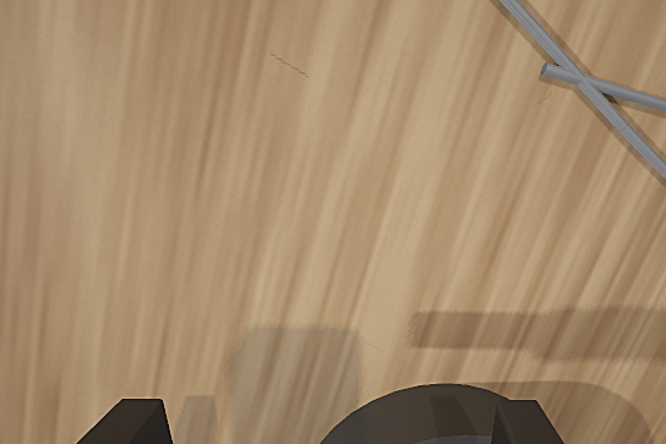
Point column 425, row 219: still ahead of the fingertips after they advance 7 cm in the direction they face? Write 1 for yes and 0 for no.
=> 0
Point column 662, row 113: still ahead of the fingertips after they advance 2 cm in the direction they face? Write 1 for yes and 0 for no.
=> 1
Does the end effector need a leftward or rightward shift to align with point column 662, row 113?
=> right
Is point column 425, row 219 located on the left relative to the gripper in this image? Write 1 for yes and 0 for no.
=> 0
